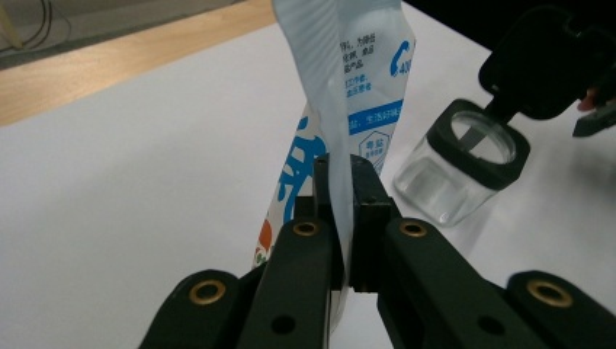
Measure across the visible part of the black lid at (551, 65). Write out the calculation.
Actual size: about 7.5 cm
Opposite edges: (513, 27), (582, 96)
Size in the image = sqrt((582 - 513)^2 + (96 - 27)^2) = 98 px
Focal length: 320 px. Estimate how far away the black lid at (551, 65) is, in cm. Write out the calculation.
Distance = focal length * actual size / size in the image = 320 * 7.5 / 98 = 24.5 cm
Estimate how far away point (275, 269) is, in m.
0.06
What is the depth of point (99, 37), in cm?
131.0
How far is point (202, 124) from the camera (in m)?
0.30
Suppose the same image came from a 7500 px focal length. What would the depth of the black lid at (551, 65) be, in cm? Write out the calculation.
Distance = focal length * actual size / size in the image = 7500 * 7.5 / 98 = 574.0 cm
